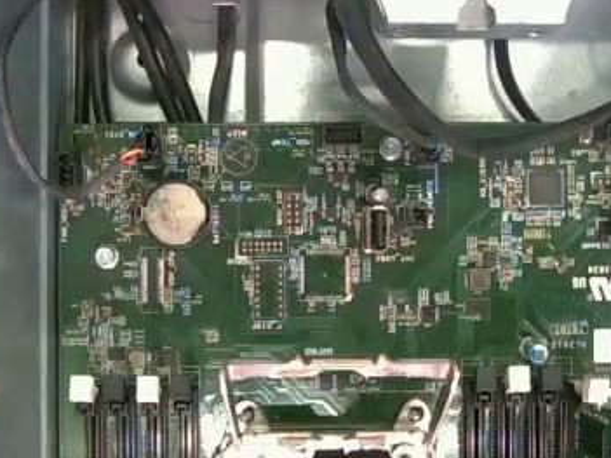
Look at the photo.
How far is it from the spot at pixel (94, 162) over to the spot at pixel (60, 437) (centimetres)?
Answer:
9.2
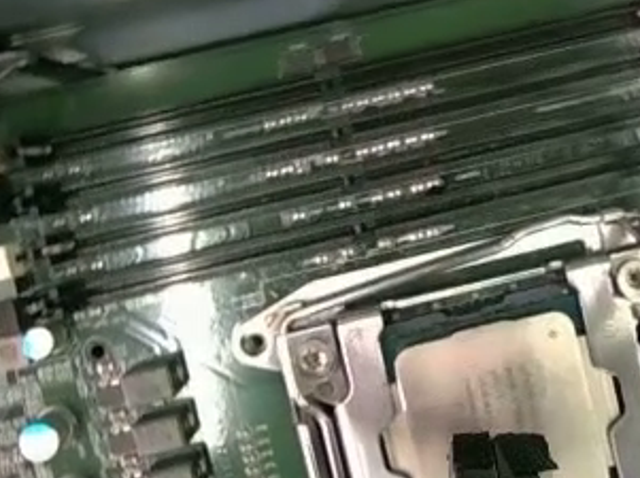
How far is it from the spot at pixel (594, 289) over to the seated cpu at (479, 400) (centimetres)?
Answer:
3.3
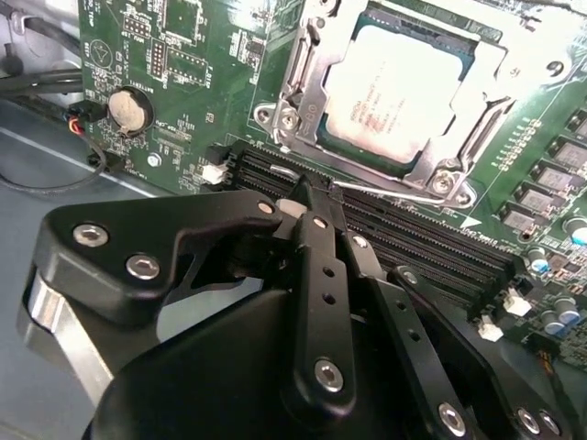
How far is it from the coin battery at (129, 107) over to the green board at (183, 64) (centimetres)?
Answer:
3.6
